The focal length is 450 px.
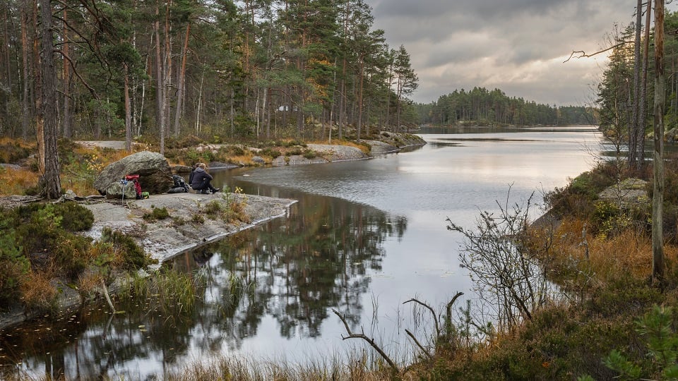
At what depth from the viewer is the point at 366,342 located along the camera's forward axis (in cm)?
787

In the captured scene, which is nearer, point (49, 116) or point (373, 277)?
point (373, 277)

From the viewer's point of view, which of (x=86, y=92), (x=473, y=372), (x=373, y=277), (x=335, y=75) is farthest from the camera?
(x=335, y=75)

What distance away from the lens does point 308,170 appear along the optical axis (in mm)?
37000

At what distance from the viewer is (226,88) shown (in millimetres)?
60562

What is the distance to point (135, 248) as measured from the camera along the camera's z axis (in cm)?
1189

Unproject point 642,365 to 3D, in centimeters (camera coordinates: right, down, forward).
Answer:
(311, 179, 465)

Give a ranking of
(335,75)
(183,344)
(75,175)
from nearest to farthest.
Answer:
(183,344), (75,175), (335,75)

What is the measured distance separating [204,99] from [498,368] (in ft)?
206

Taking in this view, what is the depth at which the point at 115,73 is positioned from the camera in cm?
1788

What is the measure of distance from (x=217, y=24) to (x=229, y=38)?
338 inches

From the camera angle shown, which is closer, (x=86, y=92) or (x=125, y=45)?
(x=125, y=45)

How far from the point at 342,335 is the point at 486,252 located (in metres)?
2.94

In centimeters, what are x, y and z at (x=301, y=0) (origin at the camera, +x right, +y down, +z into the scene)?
(-415, -2089, 4981)

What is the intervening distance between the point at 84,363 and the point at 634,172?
2220cm

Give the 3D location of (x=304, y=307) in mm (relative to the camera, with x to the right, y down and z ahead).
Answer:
(-717, 2446, 9500)

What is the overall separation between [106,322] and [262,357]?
342cm

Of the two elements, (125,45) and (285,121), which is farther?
(285,121)

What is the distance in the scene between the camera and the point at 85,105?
42.9 metres

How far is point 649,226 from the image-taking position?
1241 cm

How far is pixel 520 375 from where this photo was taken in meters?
5.13

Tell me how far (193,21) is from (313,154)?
52.5ft

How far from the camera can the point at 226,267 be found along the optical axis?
12227 mm
